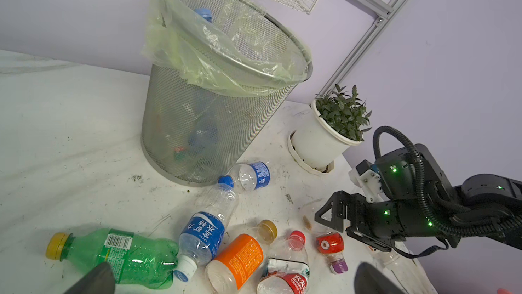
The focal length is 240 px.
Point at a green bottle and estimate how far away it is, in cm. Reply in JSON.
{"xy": [142, 260], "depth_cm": 31.4}
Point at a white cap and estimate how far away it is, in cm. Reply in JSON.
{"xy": [187, 265], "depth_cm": 34.3}
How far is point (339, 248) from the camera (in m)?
0.497
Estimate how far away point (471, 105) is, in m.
0.627
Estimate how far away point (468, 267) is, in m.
0.629
